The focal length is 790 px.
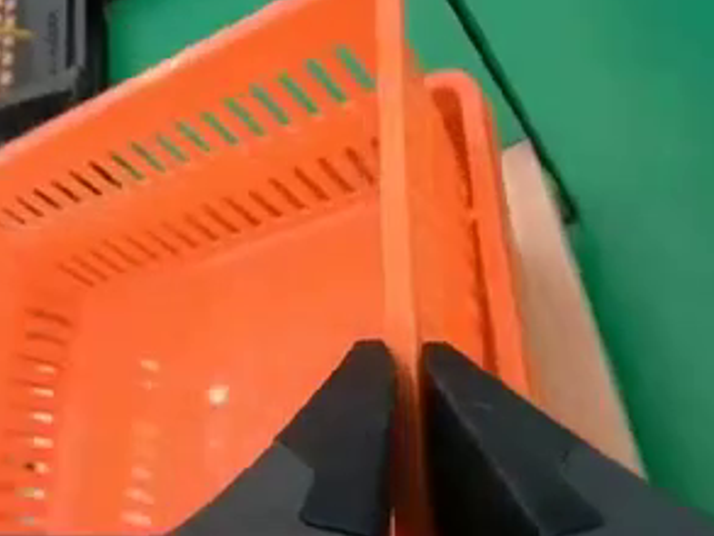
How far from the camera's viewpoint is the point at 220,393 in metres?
0.20

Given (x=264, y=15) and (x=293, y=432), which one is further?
(x=264, y=15)

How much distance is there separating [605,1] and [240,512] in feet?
0.88

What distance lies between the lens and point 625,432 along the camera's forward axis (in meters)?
0.20

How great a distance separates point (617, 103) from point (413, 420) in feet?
0.66

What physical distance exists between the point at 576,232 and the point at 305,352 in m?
0.12

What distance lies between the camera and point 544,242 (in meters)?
0.21

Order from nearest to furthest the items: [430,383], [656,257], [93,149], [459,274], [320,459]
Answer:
[320,459] → [430,383] → [459,274] → [93,149] → [656,257]

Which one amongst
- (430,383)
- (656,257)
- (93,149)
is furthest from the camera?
(656,257)

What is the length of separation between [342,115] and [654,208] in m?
0.12

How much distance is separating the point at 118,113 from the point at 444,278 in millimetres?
95

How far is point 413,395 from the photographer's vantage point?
10.2 cm

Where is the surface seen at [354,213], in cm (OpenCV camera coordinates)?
(-0.1, -1.4, 19.6)

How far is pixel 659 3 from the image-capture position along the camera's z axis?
0.27 m

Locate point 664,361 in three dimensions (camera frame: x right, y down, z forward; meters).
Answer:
(0.090, 0.027, 0.235)

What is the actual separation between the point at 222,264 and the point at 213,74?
59mm

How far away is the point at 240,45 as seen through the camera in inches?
6.52

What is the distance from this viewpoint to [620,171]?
26.0 cm

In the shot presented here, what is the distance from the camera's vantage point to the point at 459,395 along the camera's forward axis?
0.09 m

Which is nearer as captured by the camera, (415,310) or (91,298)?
(415,310)

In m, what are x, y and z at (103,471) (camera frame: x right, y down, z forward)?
(-0.067, 0.054, 0.208)

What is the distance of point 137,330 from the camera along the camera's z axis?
0.22 m
